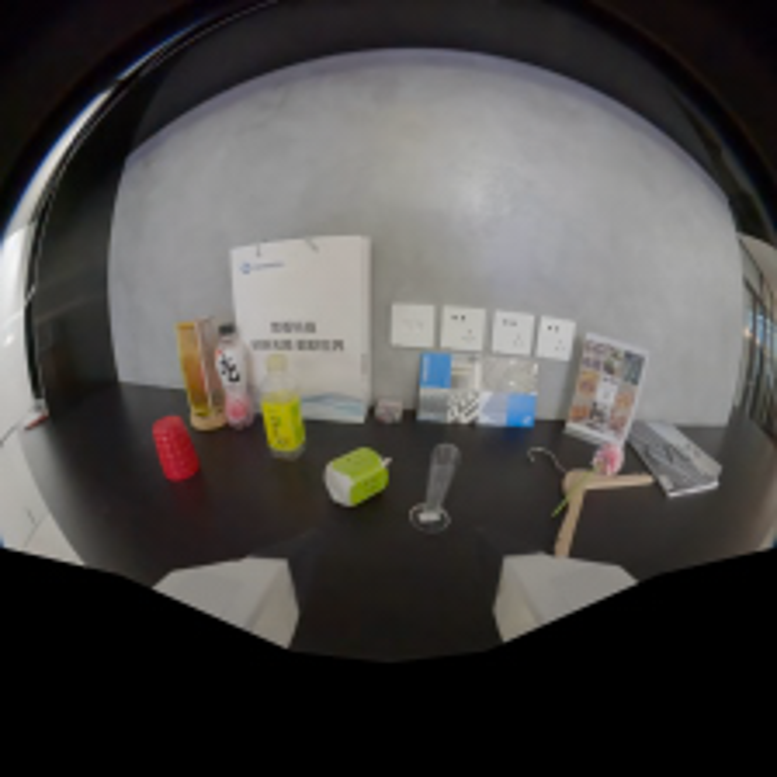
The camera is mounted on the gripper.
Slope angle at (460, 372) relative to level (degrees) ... 70 degrees
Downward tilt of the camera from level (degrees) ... 22 degrees
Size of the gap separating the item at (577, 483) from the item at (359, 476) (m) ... 0.212 m
